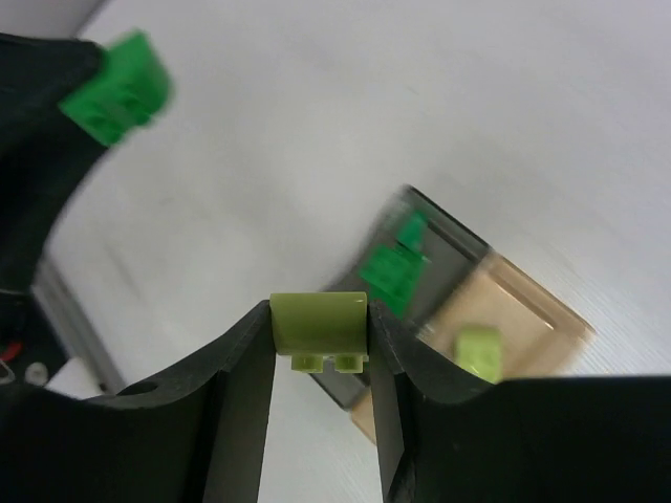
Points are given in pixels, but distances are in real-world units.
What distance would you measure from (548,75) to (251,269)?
0.33m

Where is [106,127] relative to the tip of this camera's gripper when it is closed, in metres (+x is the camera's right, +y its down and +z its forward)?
(-0.100, -0.077, 0.038)

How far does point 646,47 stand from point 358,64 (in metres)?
0.24

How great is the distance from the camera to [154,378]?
82 millimetres

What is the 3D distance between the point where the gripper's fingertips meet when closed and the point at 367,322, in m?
0.02

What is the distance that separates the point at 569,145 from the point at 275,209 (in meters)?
0.27

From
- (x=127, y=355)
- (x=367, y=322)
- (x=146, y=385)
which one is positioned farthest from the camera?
(x=127, y=355)

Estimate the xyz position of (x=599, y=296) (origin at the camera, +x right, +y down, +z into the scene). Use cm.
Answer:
(20.3, 3.2, 31.8)

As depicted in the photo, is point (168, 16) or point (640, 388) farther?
point (168, 16)

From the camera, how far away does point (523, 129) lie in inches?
13.94

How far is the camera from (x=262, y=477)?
0.38m

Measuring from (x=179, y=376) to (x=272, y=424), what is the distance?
0.34m

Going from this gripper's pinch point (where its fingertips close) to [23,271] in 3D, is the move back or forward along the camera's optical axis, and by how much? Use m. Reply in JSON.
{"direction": "forward", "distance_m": 0.061}

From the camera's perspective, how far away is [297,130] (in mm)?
425

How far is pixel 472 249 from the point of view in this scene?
352 mm

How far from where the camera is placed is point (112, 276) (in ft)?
1.56

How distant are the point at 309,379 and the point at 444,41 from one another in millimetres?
341

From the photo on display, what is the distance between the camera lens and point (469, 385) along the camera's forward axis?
0.07m

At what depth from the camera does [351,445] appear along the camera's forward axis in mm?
362

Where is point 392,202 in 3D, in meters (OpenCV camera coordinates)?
(0.051, -0.048, 0.381)

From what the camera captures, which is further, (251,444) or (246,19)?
(246,19)

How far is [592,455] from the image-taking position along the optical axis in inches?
1.20

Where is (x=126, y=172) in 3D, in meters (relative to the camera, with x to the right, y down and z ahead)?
(-0.251, -0.098, 0.490)

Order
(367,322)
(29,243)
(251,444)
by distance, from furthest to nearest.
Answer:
(29,243), (367,322), (251,444)

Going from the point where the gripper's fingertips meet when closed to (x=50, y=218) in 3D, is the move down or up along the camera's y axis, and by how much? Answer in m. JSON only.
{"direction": "up", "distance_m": 0.038}

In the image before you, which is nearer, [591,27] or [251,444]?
[251,444]

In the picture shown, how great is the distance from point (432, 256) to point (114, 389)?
0.37 meters
